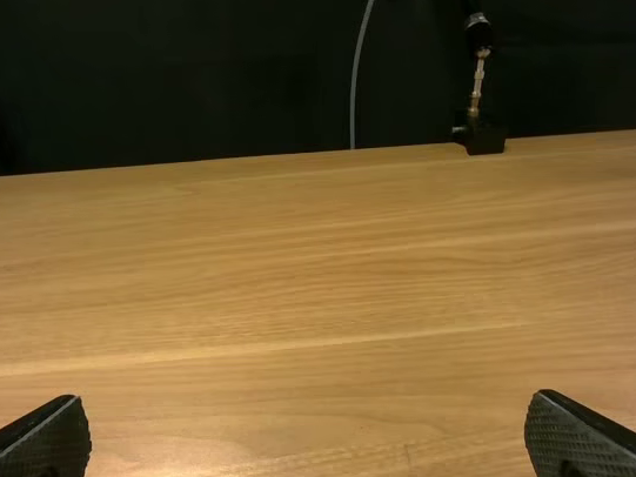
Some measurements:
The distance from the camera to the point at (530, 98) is 0.706 m.
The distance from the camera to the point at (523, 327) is 0.319 m.
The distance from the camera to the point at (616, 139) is 0.619 m.
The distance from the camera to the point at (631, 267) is 0.377 m.
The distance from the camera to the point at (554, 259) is 0.389 m.
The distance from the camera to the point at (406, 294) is 0.352 m.
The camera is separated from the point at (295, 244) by 0.415 m.
